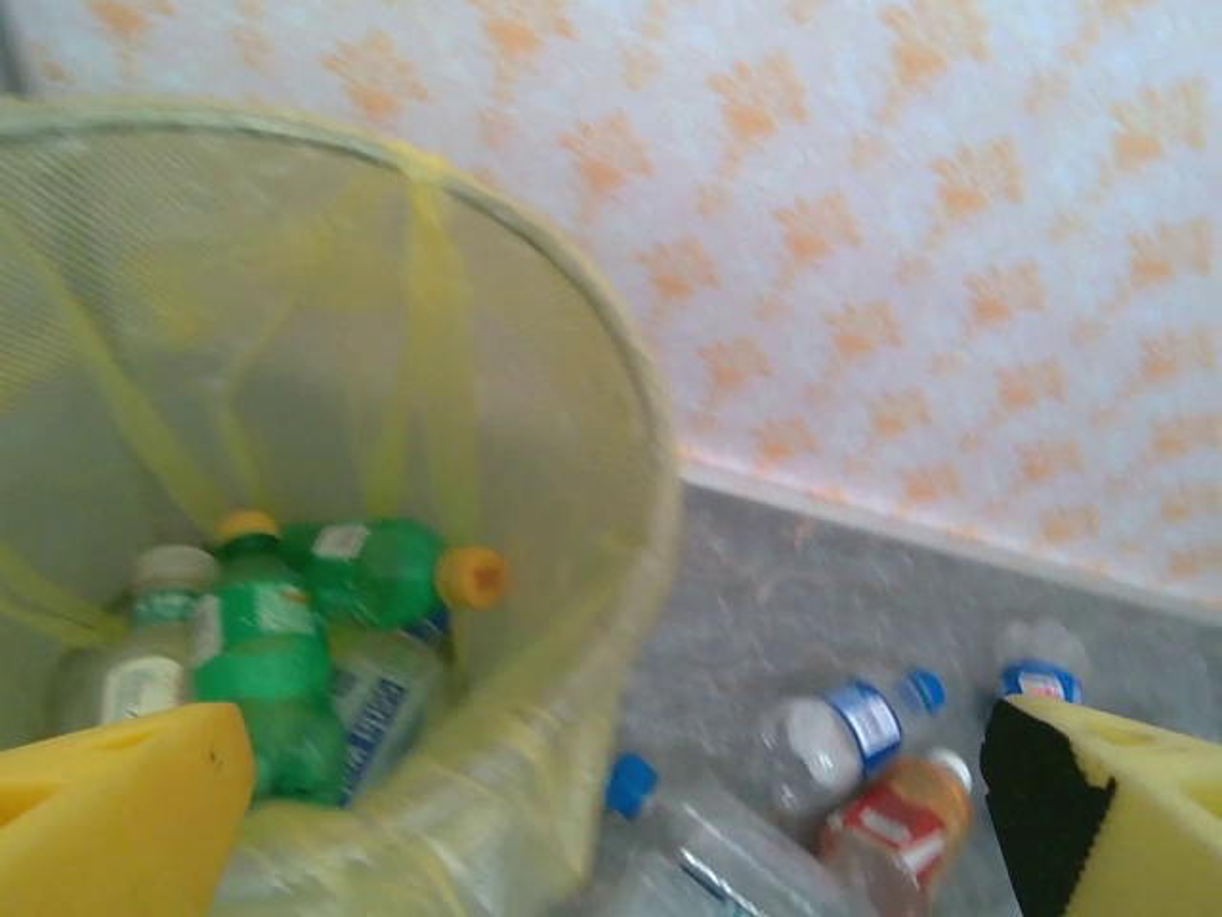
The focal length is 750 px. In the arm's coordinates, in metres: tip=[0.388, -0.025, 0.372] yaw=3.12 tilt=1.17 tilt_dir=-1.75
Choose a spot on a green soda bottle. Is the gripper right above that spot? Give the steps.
Green soda bottle: pixel (260, 658)
Where the gripper would land: (475, 879)
Gap right in the image ≈ -0.075 m
Gap up in the image ≈ 0.110 m
Image right, in the arm's axes = (cos(yaw), sin(yaw)) = (cos(3.12), sin(3.12)) = (-1.000, 0.022)
Image up, in the arm's axes = (-sin(yaw), cos(yaw)) = (-0.022, -1.000)
Move = gap right · image right + gap up · image up = -0.075 · (-1.000, 0.022) + 0.110 · (-0.022, -1.000) = (0.073, -0.112) m
New position = tip + move = (0.388, -0.025) + (0.073, -0.112) = (0.461, -0.137) m
Length of the move = √(0.073² + (-0.112)²) = 0.134 m
Lined up (within 0.02 m)? 0.134 ≥ 0.02, so no
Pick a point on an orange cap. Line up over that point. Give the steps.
Orange cap: pixel (472, 574)
Where the gripper would land: (475, 879)
Gap right in the image ≈ 0.010 m
Gap up in the image ≈ 0.158 m
Image right, in the arm's axes = (cos(yaw), sin(yaw)) = (cos(3.12), sin(3.12)) = (-1.000, 0.022)
Image up, in the arm's axes = (-sin(yaw), cos(yaw)) = (-0.022, -1.000)
Move = gap right · image right + gap up · image up = 0.010 · (-1.000, 0.022) + 0.158 · (-0.022, -1.000) = (-0.013, -0.158) m
New position = tip + move = (0.388, -0.025) + (-0.013, -0.158) = (0.375, -0.183) m
Length of the move = √((-0.013)² + (-0.158)²) = 0.159 m
Lined up to begin with (within 0.02 m)? 0.159 ≥ 0.02, so no
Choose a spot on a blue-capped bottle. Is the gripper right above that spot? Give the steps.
Blue-capped bottle: pixel (825, 744)
Where the gripper would land: (475, 879)
Gap right in the image ≈ 0.241 m
Gap up in the image ≈ 0.123 m
Image right, in the arm's axes = (cos(yaw), sin(yaw)) = (cos(3.12), sin(3.12)) = (-1.000, 0.022)
Image up, in the arm's axes = (-sin(yaw), cos(yaw)) = (-0.022, -1.000)
Move = gap right · image right + gap up · image up = 0.241 · (-1.000, 0.022) + 0.123 · (-0.022, -1.000) = (-0.244, -0.118) m
New position = tip + move = (0.388, -0.025) + (-0.244, -0.118) = (0.144, -0.143) m
Length of the move = √((-0.244)² + (-0.118)²) = 0.271 m
Lined up (within 0.02 m)? 0.271 ≥ 0.02, so no
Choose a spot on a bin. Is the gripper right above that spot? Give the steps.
Bin: pixel (273, 314)
Where the gripper would land: (475, 879)
Gap right in the image ≈ -0.101 m
Gap up in the image ≈ 0.229 m
Image right, in the arm's axes = (cos(yaw), sin(yaw)) = (cos(3.12), sin(3.12)) = (-1.000, 0.022)
Image up, in the arm's axes = (-sin(yaw), cos(yaw)) = (-0.022, -1.000)
Move = gap right · image right + gap up · image up = -0.101 · (-1.000, 0.022) + 0.229 · (-0.022, -1.000) = (0.096, -0.231) m
New position = tip + move = (0.388, -0.025) + (0.096, -0.231) = (0.484, -0.256) m
Length of the move = √(0.096² + (-0.231)²) = 0.250 m
Lined up (within 0.02 m)? 0.250 ≥ 0.02, so no
